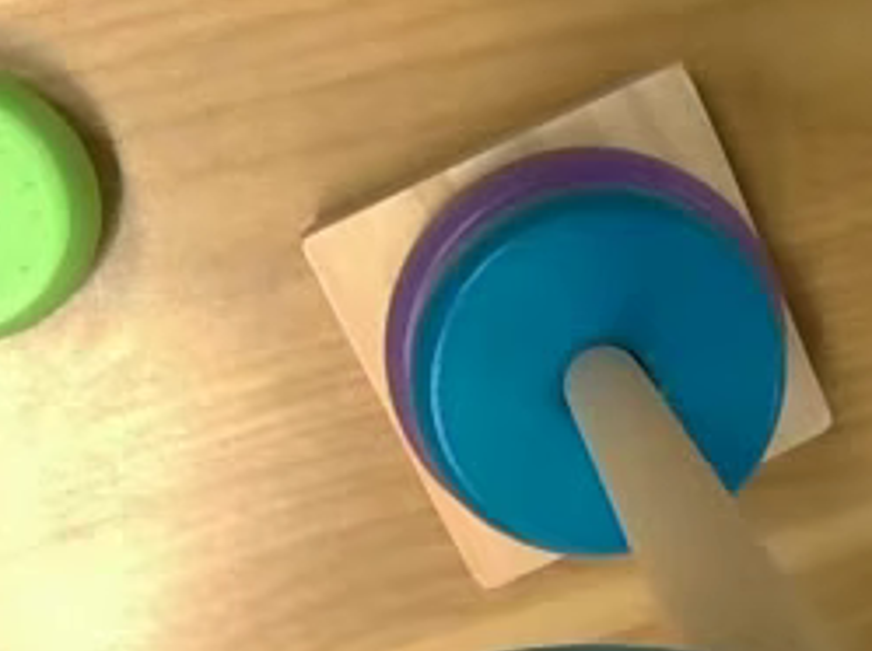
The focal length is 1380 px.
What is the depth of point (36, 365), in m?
0.286
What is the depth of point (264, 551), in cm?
30.3
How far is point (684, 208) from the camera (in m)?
0.240
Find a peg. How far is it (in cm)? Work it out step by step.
Pixel: (670, 502)
Endpoints: (649, 583), (749, 519)
Size in pixels = √((749 - 649)² + (583 - 519)²) = 119 px
Actual size ≈ 1.3 cm
Depth = focal length × actual size / size in pixels = 1380 × 1.3 / 119 = 15.1 cm
